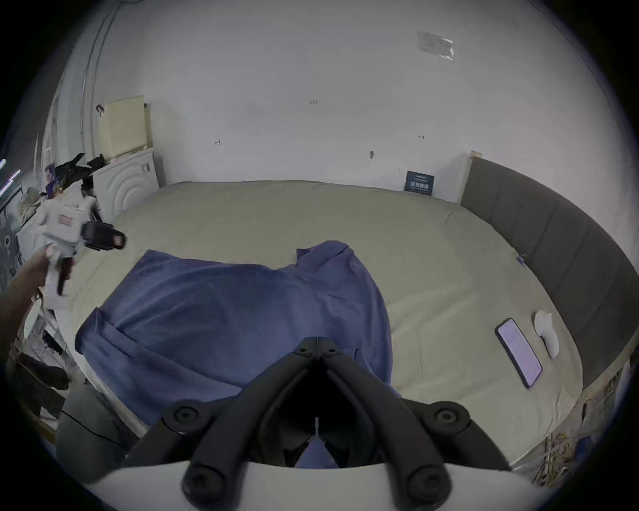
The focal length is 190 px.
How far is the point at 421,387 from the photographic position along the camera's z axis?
205 mm

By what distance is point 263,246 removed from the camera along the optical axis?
46.7 centimetres

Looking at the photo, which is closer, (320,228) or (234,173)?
(320,228)

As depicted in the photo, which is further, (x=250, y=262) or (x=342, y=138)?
(x=342, y=138)

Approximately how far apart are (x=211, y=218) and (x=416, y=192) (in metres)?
1.081

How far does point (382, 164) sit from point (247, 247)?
34.88 inches

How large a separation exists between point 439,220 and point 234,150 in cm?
120.6

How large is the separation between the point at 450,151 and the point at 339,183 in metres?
0.707

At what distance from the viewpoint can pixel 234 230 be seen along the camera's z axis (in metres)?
0.532

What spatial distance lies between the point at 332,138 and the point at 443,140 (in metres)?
0.646

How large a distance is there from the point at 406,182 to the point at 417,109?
442 mm

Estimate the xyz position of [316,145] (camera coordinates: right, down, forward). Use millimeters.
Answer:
(-18, -619, 951)

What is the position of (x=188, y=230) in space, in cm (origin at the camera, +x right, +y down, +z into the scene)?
(-43.3, -8.4, 52.6)

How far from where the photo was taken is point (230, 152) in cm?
102.2

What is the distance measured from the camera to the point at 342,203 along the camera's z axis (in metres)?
0.741

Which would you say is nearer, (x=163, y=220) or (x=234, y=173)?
(x=163, y=220)

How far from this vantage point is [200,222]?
0.575 metres

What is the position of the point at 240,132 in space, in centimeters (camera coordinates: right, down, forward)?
(-48.6, -76.3, 94.1)

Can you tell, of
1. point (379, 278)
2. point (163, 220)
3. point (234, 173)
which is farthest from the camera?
point (234, 173)

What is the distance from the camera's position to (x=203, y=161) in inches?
42.10

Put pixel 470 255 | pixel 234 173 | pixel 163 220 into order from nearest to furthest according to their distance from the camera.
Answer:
pixel 470 255 < pixel 163 220 < pixel 234 173

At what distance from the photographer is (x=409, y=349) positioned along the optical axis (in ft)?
0.844

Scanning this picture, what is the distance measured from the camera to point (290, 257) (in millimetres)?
435
